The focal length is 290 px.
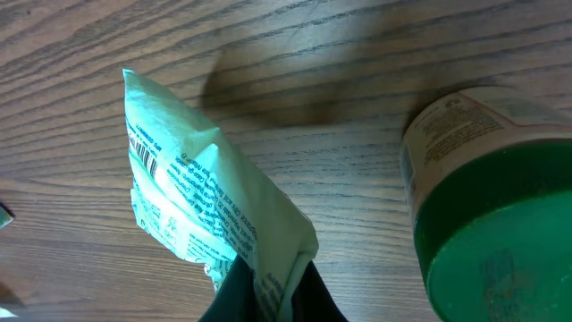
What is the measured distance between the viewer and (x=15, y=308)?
38.7 centimetres

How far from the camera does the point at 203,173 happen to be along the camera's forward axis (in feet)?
0.291

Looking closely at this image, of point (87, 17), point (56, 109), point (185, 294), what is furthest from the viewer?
point (185, 294)

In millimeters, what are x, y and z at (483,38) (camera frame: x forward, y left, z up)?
(123, -86, 52)

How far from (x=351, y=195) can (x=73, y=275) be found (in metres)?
0.315

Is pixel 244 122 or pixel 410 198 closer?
pixel 410 198

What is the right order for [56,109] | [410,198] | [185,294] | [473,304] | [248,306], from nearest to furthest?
[248,306]
[473,304]
[410,198]
[56,109]
[185,294]

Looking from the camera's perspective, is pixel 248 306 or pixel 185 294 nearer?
pixel 248 306

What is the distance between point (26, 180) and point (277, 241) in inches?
10.83

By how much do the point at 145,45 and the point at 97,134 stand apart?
3.19 inches

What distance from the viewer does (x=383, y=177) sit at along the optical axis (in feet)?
0.546

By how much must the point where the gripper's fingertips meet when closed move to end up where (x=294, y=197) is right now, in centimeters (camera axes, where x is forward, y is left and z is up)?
(9.3, -0.7, 1.1)

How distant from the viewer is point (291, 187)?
18.5cm

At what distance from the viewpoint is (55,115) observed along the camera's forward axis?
0.203 metres

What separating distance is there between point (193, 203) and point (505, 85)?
0.467 feet

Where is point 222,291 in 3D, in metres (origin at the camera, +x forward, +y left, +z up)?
(0.067, 0.014, -0.030)

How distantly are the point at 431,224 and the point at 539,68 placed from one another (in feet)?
0.312

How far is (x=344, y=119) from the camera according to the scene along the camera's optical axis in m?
0.155

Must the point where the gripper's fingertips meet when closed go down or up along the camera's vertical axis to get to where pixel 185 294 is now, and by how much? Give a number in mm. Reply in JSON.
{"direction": "down", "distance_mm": 94}

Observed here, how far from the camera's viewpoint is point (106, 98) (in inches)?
7.28

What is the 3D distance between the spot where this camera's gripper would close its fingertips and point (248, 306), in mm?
31

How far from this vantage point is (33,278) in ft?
1.093

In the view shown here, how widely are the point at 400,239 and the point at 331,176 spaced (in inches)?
2.46

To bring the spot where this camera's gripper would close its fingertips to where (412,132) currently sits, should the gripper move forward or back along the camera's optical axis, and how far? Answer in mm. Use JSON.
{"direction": "forward", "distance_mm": 41}

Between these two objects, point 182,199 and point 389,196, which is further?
point 389,196

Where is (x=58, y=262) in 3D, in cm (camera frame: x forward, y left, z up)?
(30.2, 23.7, -10.8)

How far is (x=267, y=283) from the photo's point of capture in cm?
7.3
